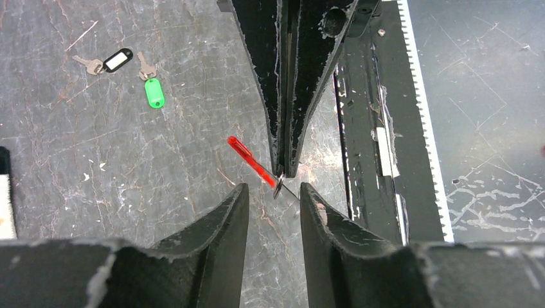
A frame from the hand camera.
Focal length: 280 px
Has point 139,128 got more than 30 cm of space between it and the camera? Yes.
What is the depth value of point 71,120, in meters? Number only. 0.395
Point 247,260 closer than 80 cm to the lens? Yes.
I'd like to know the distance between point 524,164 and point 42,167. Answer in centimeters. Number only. 65.9
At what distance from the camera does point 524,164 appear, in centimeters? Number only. 37.5
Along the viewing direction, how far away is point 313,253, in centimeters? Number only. 9.7
